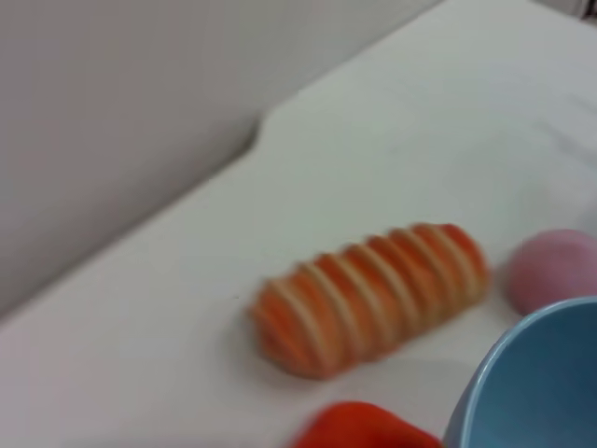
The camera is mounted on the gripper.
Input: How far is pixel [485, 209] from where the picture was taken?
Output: approximately 41.2 centimetres
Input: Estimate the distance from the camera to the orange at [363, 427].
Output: approximately 23.4 centimetres
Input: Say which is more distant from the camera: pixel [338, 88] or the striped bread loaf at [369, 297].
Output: pixel [338, 88]
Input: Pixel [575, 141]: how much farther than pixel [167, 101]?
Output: approximately 11.2 centimetres
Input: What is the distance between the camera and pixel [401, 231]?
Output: approximately 33.9 centimetres
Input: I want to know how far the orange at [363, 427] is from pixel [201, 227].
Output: approximately 18.6 centimetres
